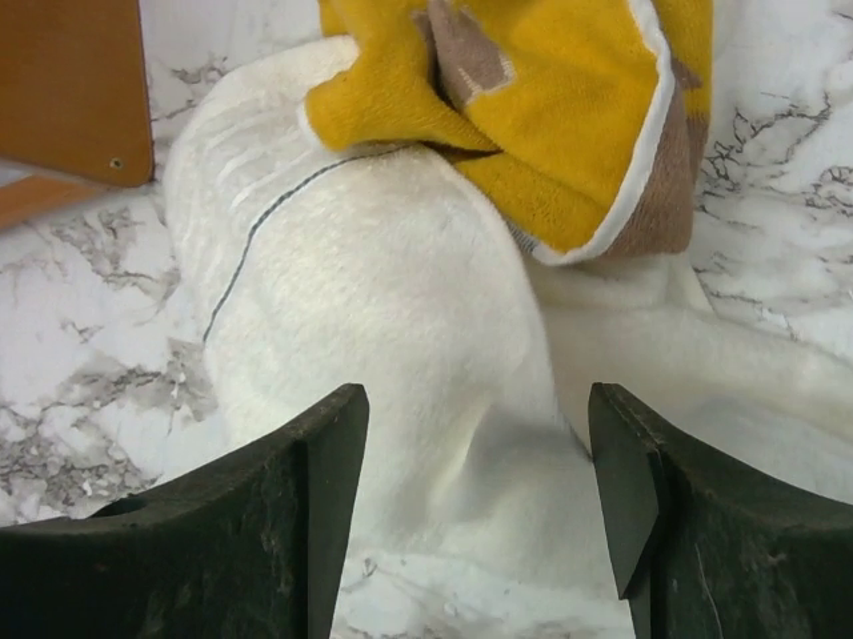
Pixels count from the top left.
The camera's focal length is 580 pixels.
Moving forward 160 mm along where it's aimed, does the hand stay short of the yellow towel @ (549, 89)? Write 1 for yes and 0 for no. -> 0
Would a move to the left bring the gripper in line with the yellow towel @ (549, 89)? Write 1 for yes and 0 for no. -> 0
